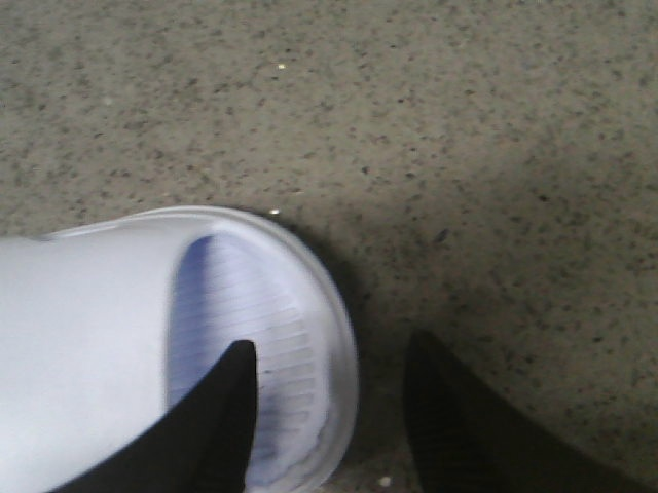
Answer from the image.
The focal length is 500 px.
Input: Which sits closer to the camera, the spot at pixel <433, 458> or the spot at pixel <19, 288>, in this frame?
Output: the spot at pixel <433, 458>
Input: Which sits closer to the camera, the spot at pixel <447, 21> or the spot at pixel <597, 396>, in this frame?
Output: the spot at pixel <597, 396>
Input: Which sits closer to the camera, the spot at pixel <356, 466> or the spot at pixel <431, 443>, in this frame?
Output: the spot at pixel <431, 443>
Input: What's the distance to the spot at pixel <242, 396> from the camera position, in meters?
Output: roughly 0.093 metres
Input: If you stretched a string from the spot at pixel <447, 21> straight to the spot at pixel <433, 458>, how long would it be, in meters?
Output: roughly 0.163 metres
